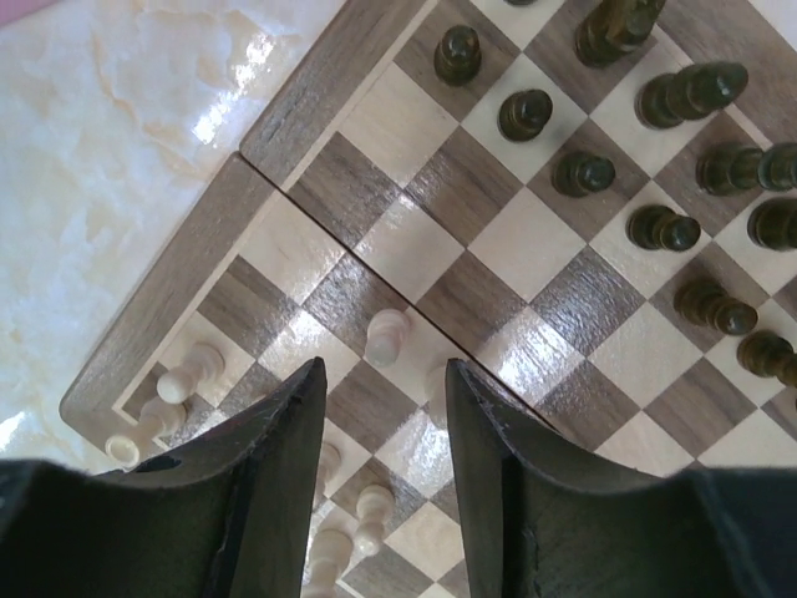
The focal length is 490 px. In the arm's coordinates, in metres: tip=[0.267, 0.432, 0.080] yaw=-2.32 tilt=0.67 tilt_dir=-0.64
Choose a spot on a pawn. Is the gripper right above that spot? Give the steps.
Pawn: pixel (654, 227)
Spot straight below the gripper: (389, 358)
Gap right in the picture ≈ 0.082 m
Gap up in the picture ≈ 0.044 m
Picture right, in the arm's axes = (cos(yaw), sin(yaw)) = (cos(-2.32), sin(-2.32)) = (-0.681, -0.732)
Picture up, in the arm's axes = (-sin(yaw), cos(yaw)) = (0.732, -0.681)
Move = gap right × picture right + gap up × picture up = 0.082 × (-0.681, -0.732) + 0.044 × (0.732, -0.681) = (-0.024, -0.090) m
Target = tip + move = (0.267, 0.432) + (-0.024, -0.090) = (0.243, 0.342) m
Distance to move = √((-0.024)² + (-0.090)²) = 0.093 m
Lined up (within 0.02 m)? 0.093 ≥ 0.02, so no
